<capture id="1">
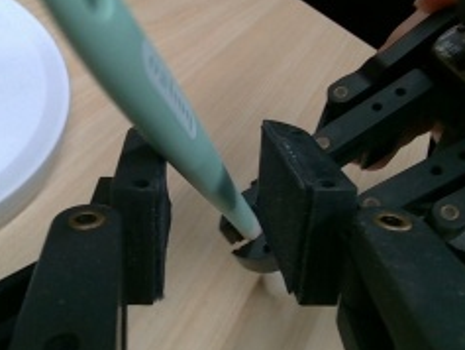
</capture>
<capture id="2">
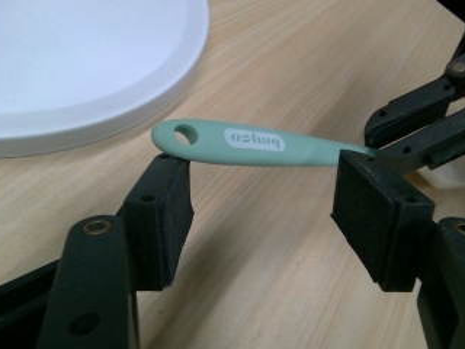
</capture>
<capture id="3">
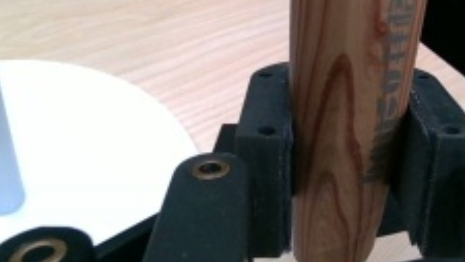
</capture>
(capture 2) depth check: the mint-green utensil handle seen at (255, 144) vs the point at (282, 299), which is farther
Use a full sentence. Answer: Checking the mint-green utensil handle seen at (255, 144) against the point at (282, 299), the farther from the camera turns out to be the point at (282, 299).
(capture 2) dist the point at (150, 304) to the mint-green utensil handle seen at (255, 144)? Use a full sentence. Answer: Between the point at (150, 304) and the mint-green utensil handle seen at (255, 144), the distance is 6.9 cm.
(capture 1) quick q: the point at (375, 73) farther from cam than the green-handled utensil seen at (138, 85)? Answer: Yes.
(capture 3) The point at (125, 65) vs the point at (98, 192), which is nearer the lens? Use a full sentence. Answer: The point at (125, 65) and the point at (98, 192) differ in depth, and the closer of them is the point at (98, 192).
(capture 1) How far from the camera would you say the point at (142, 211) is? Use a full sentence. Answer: The point at (142, 211) sits 7.9 cm from the camera.
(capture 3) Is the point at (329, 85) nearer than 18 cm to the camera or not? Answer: Yes.
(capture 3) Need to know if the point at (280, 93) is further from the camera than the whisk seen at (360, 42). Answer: Yes.
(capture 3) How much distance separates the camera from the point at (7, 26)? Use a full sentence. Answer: The point at (7, 26) is at a depth of 35.8 cm.
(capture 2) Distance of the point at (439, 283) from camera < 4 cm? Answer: No.
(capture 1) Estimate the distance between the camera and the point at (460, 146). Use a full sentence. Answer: Seen from the camera, the point at (460, 146) lies at a depth of 15.2 cm.
